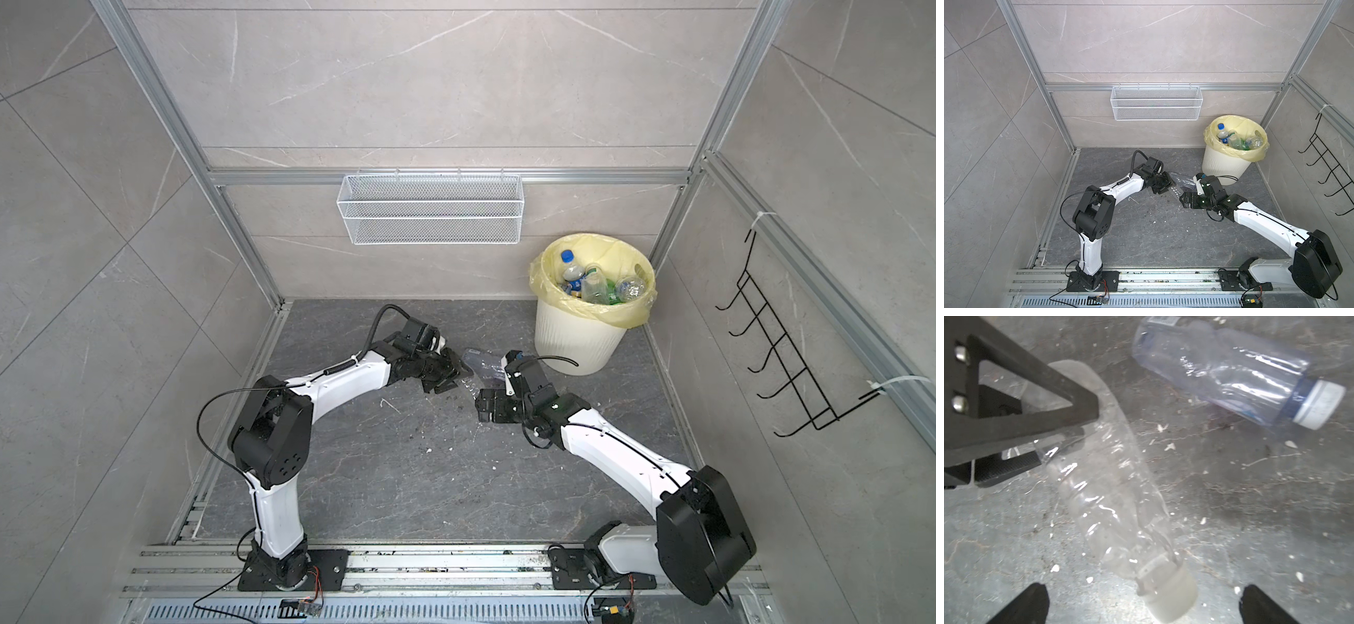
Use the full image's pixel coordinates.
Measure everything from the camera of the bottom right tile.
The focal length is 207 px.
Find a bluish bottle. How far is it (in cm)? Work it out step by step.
Location: (1223, 370)
Edge pixels: (1134, 337), (1336, 407)
Span in pixels = sqrt((1336 - 1134)^2 + (407 - 337)^2) = 214 px
Actual span ≈ 18.3 cm
Distance = focal length * actual span / span in pixels = 207 * 18.3 / 214 = 17.7 cm
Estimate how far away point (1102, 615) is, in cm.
22.7
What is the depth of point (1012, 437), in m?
0.093
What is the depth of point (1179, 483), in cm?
21.8
